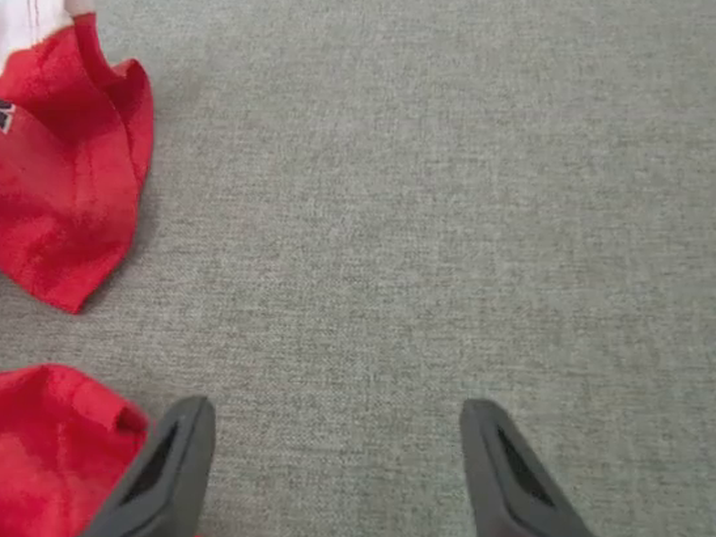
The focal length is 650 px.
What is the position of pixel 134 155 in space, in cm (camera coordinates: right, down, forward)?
(-7.3, -3.6, 21.1)

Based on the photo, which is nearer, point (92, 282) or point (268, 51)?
point (92, 282)

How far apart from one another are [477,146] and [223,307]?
0.094m

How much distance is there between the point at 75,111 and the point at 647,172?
0.174m

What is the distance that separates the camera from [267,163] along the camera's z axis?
0.208 meters

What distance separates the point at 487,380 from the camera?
0.506ft

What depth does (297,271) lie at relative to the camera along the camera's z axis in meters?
0.179

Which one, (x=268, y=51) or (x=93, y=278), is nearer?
(x=93, y=278)

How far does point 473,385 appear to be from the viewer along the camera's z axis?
15.4 centimetres

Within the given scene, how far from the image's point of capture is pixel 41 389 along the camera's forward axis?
0.445 feet

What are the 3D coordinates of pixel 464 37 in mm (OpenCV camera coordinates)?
(38, -84, 248)

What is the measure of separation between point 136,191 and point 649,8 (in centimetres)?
19.9

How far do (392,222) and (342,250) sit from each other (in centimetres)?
1.7

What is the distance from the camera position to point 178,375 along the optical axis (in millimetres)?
161

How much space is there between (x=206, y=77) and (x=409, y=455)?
0.165m

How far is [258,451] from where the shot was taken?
0.482 ft

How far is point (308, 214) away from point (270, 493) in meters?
0.084

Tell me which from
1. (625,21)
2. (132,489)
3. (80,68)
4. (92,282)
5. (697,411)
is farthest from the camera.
(625,21)

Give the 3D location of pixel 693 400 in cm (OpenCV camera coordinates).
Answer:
(7.7, 3.0, 14.8)

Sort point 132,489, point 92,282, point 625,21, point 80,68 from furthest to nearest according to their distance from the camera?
point 625,21, point 80,68, point 92,282, point 132,489

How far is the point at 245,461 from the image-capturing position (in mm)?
146

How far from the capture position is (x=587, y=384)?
5.99 inches

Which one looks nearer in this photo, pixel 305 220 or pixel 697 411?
pixel 697 411
